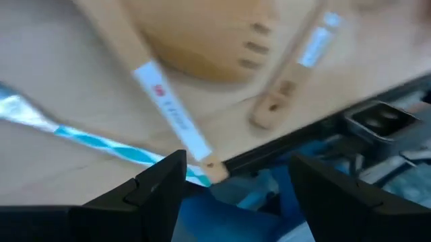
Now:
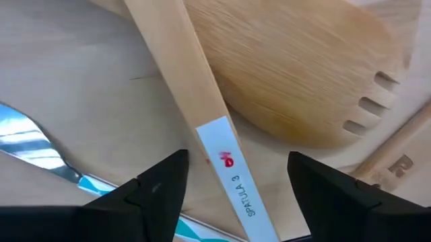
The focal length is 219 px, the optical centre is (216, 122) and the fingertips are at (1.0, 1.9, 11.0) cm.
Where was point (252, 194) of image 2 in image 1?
[183, 114]
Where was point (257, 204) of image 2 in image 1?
[188, 120]
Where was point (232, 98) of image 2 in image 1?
[160, 51]
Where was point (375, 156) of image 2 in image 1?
[269, 87]
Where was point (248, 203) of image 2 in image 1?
[181, 120]
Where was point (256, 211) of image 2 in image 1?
[188, 126]
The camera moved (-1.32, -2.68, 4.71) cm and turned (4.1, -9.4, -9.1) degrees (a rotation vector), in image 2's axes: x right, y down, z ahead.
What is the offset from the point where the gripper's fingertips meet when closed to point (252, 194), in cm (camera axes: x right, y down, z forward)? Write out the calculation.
Same point in image 1: (183, 114)
Lens distortion: small
Without the rotation = (183, 114) rotated by (-4.1, 9.4, 9.1) degrees = (219, 127)
Parallax in y = 127 - 194 = -67 px
Pixels from centre = 127 - 122 = 5 px
Depth = (focal length × move down - pixels from centre × move ahead) / parallax = (219 × (-2.68) - 5 × 4.71) / (-67) = (-586.92 - 23.55) / (-67) = -610.47 / (-67) = 9.1 cm
Right of the camera = (x - centre x) × depth / focal length = (252 - 216) × 9.1 / 219 = 1.5 cm
Down from the camera = (y - centre y) × depth / focal length = (194 - 122) × 9.1 / 219 = 3.0 cm
From the fingertips = (right, down, depth) - fingertips = (1.5, 3.0, 9.1) - (1.0, 1.9, 11.0) = (0.5, 1.1, -1.9) cm
Between the fingers? yes
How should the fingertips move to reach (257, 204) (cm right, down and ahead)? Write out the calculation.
Same point in image 1: (188, 120)
Lens distortion: small
Without the rotation = (188, 120) rotated by (-4.1, 9.4, 9.1) degrees = (223, 134)
Parallax in y = 134 - 204 = -70 px
Pixels from centre = 134 - 122 = 12 px
Depth = (focal length × move down - pixels from centre × move ahead) / parallax = (219 × (-2.68) - 12 × 4.71) / (-70) = (-586.92 - 56.52) / (-70) = -643.44 / (-70) = 9.2 cm
Right of the camera = (x - centre x) × depth / focal length = (257 - 216) × 9.2 / 219 = 1.7 cm
Down from the camera = (y - centre y) × depth / focal length = (204 - 122) × 9.2 / 219 = 3.4 cm
From the fingertips = (right, down, depth) - fingertips = (1.7, 3.4, 9.2) - (1.0, 1.9, 11.0) = (0.7, 1.5, -1.8) cm
Between the fingers? yes
